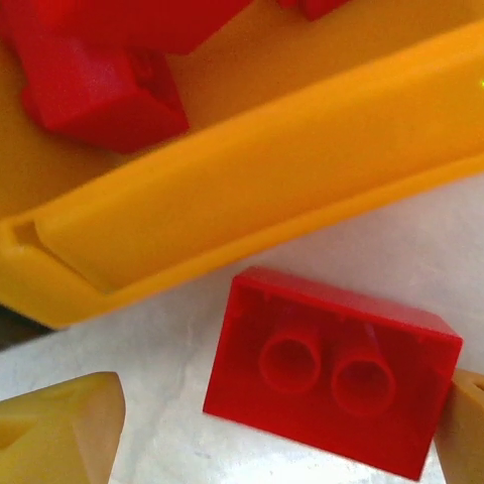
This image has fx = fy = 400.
> Before grasping, the arm should get the red brick at <332, 368> into the image centre. Should the camera yaw left or right?
A. right
B. left
A.
> If this photo were rotated 180 degrees, which side would the red brick at <332, 368> be on, right or left?
A. left
B. right
A.
